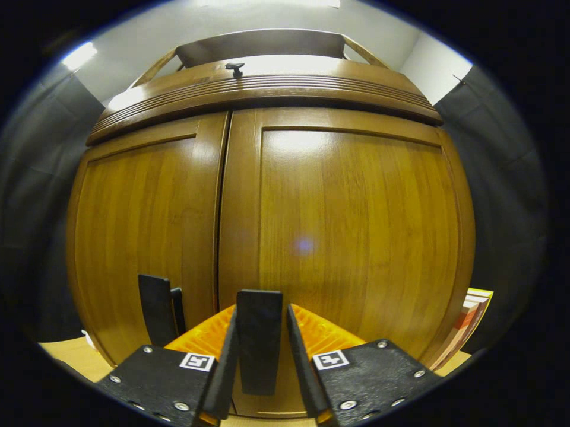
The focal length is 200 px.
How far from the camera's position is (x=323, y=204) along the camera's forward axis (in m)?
0.162

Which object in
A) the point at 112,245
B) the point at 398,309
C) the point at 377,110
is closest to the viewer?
the point at 398,309

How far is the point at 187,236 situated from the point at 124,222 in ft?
0.315

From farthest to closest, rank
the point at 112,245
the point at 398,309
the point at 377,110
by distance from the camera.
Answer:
the point at 377,110, the point at 112,245, the point at 398,309

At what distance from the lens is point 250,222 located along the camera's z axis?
0.161m

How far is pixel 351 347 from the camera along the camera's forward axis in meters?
0.066

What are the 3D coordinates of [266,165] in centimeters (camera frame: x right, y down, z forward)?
(-1.7, -5.0, 17.0)

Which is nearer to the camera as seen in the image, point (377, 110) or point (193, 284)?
point (193, 284)

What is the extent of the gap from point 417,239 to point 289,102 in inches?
8.51

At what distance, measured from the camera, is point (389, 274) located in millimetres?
148

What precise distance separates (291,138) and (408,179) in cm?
12.9

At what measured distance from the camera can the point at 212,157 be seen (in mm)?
174

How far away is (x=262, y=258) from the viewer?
0.508ft

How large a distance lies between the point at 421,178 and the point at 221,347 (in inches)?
9.30

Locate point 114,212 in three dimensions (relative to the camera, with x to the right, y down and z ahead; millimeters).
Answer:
(-211, -4, 166)

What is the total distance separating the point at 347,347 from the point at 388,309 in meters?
0.101

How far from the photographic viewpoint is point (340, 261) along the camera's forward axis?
0.501 ft

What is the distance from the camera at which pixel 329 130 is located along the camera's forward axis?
176mm

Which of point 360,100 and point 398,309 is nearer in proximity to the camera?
point 398,309

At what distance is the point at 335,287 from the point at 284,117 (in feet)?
0.645

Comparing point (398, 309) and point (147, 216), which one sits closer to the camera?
point (398, 309)

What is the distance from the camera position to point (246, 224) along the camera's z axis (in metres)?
0.161

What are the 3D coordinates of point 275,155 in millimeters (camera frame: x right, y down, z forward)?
(-8, -62, 172)
